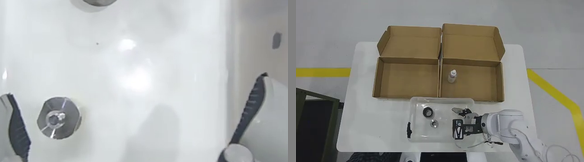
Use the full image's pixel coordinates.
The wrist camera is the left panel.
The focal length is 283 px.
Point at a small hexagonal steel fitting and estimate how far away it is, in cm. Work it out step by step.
Location: (59, 120)
Edge pixels: (50, 137), (69, 99)
Apparent size = √((69 − 50)² + (137 − 99)²) = 42 px
Real size ≈ 2.5 cm
Distance = focal length × real size ÷ apparent size = 283 × 2.5 ÷ 42 = 16.8 cm
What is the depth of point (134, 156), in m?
0.215
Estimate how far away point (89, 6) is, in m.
0.214
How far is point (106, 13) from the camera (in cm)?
21.6
